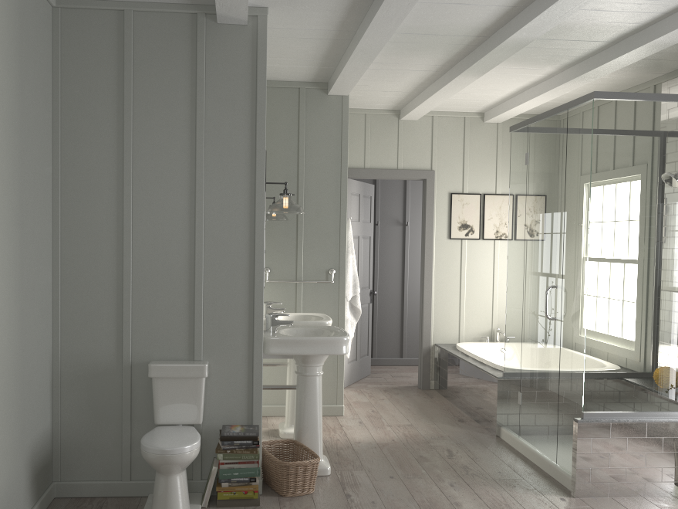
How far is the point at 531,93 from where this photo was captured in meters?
5.85

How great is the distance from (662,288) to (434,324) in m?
2.98

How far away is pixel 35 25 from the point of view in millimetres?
3377

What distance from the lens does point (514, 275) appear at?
16.8 ft

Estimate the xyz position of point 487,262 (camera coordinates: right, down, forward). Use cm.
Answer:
(149, 9, 698)

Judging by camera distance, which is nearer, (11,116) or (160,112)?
(11,116)

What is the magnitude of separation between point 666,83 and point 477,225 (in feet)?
7.09

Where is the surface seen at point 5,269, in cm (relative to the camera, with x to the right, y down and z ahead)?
(-149, 7, 296)

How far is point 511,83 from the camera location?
5674mm

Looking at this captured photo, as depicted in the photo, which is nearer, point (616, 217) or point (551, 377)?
point (616, 217)

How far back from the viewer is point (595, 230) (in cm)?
407

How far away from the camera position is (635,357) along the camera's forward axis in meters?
4.12

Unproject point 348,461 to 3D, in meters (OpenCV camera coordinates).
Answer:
(0.06, 1.39, 4.56)

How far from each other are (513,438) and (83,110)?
3.66m

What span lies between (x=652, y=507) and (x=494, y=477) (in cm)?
89

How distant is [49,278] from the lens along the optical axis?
12.0ft

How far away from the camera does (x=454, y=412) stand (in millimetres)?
5988

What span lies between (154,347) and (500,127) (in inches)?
177

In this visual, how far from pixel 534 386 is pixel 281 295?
2.11 metres

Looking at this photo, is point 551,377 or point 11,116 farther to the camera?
point 551,377

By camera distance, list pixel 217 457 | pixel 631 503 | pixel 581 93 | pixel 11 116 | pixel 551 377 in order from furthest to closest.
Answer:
pixel 581 93
pixel 551 377
pixel 631 503
pixel 217 457
pixel 11 116

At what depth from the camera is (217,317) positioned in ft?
12.6

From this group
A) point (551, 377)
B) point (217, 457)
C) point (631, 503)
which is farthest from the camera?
point (551, 377)
